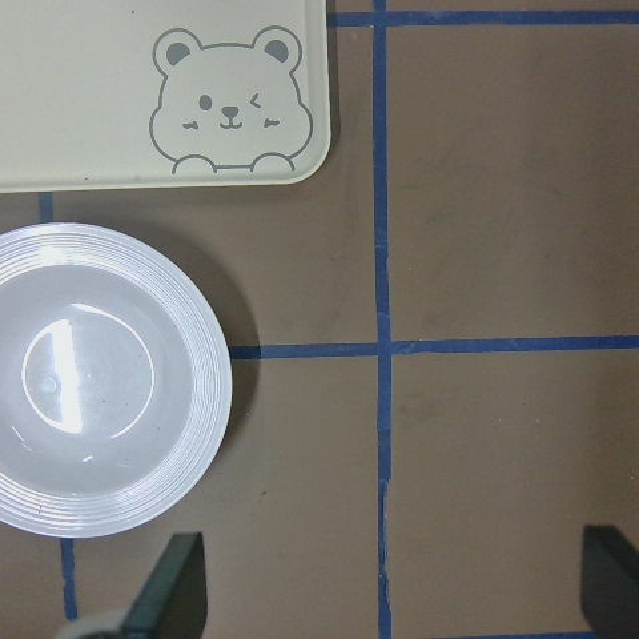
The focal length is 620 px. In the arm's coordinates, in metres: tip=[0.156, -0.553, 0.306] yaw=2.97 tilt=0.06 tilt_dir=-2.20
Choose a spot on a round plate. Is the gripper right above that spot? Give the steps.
Round plate: at (72, 373)
Where the gripper would land: (351, 380)
Error right in the picture: about -0.205 m
Error up in the picture: about 0.010 m
Picture right, in the arm's axes = (cos(yaw), sin(yaw)) = (cos(2.97), sin(2.97)) = (-0.985, 0.171)
Picture up, in the arm's axes = (-sin(yaw), cos(yaw)) = (-0.171, -0.985)
Move = error right * picture right + error up * picture up = -0.205 * (-0.985, 0.171) + 0.010 * (-0.171, -0.985) = (0.200, -0.045) m
Target = tip + move = (0.156, -0.553) + (0.200, -0.045) = (0.356, -0.598) m
Length of the move = sqrt(0.200^2 + (-0.045)^2) = 0.205 m
Lined up (within 0.02 m)? 0.205 >= 0.02, so no
